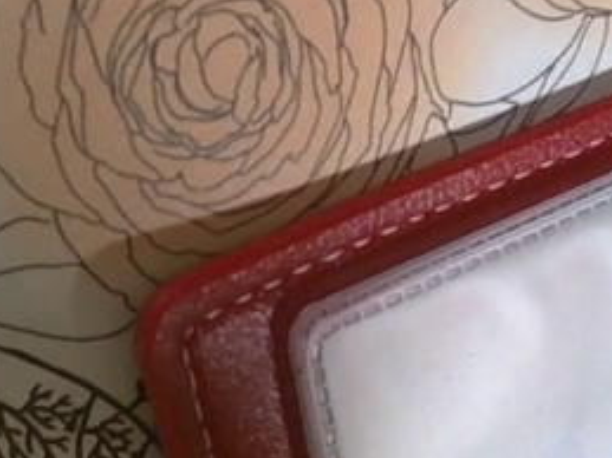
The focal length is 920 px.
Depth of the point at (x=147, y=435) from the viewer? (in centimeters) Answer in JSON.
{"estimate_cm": 7.9}
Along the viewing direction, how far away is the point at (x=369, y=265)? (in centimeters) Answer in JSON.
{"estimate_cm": 8.2}
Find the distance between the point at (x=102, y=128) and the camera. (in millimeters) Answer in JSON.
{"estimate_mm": 69}
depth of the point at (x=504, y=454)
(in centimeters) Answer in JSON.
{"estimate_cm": 9.5}
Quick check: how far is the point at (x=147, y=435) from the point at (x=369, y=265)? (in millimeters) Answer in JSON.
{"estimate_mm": 25}
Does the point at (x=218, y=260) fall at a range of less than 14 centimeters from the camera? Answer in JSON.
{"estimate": true}
